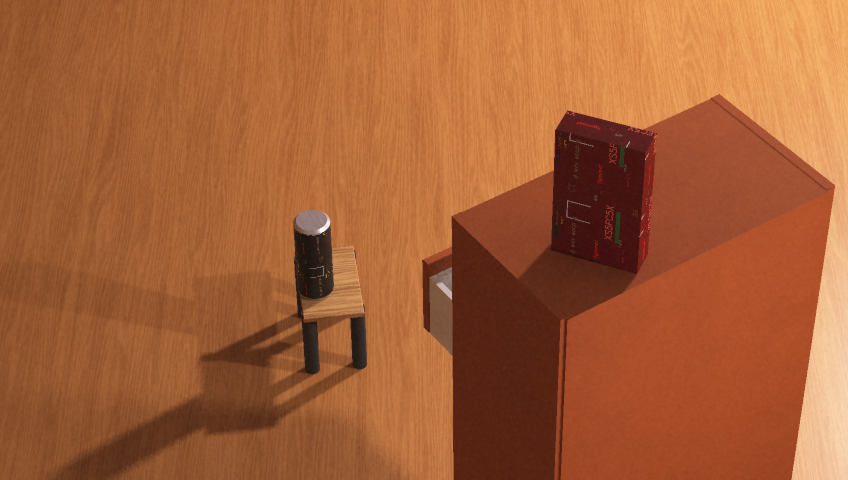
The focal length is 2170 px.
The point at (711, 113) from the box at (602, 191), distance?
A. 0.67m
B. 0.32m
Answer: B.
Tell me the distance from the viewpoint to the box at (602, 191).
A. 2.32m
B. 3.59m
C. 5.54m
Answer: A.
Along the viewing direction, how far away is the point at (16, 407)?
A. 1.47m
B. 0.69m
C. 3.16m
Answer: C.
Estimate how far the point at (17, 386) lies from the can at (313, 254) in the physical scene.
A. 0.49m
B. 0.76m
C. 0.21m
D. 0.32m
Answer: A.
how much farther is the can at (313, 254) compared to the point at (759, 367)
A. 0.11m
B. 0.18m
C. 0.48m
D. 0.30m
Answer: C.
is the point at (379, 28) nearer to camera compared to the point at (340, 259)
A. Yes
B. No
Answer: B.
